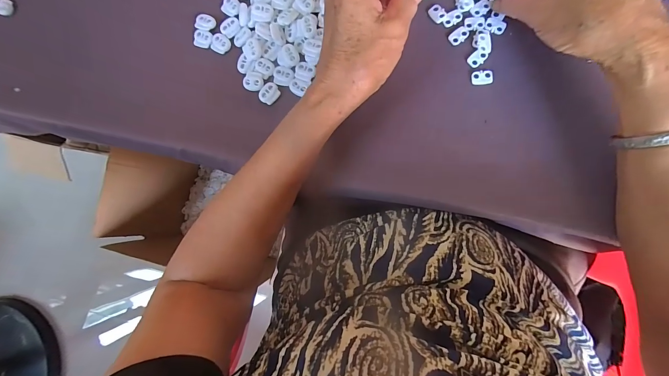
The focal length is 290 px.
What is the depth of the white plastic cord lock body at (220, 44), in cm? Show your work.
Opposite edges: (210, 46), (231, 46)
True size ≈ 2.3 cm
Apparent size = 231 - 210 = 21 px
Distance = focal length × true size / apparent size = 290 × 2.3 / 21 = 31.8 cm
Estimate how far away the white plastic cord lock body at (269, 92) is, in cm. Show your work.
Opposite edges: (277, 85), (261, 101)
True size ≈ 2.4 cm
Apparent size = √((277 - 261)² + (101 - 85)²) = 23 px
Distance = focal length × true size / apparent size = 290 × 2.4 / 23 = 30.3 cm
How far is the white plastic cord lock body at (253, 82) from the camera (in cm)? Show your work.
Opposite edges: (242, 81), (264, 81)
True size ≈ 2.3 cm
Apparent size = 264 - 242 = 22 px
Distance = focal length × true size / apparent size = 290 × 2.3 / 22 = 30.3 cm
